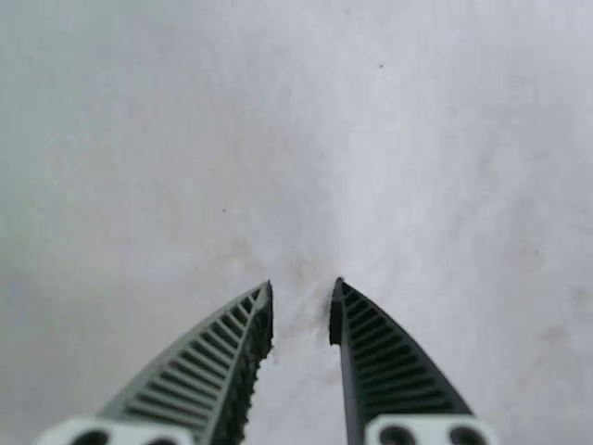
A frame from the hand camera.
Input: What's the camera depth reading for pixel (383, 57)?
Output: 0.12 m
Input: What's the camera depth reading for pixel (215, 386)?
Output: 0.09 m
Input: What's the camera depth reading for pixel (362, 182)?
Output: 0.12 m
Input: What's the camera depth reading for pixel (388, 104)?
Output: 0.12 m
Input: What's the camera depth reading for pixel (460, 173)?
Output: 0.12 m
